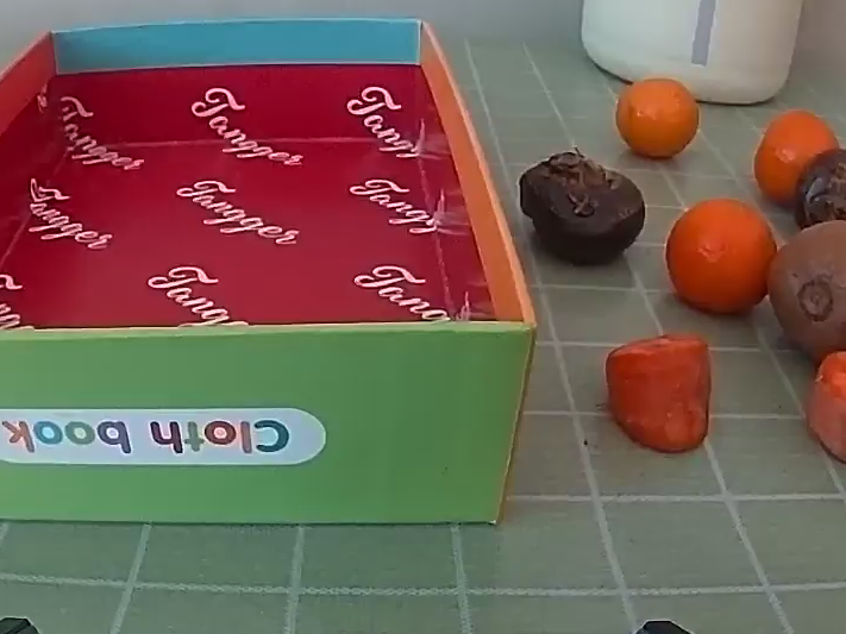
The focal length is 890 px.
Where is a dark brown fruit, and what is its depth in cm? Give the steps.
Location: (580, 206)
Opposite edges: (555, 155), (613, 258)
Apparent size = √((613 − 555)² + (258 − 155)²) = 118 px
Actual size ≈ 4.3 cm
Distance = focal length × actual size ÷ apparent size = 890 × 4.3 ÷ 118 = 32.4 cm
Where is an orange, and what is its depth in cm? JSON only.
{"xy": [719, 249], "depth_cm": 27.6}
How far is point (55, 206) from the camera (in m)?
0.343
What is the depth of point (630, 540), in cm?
21.3
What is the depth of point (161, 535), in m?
0.211
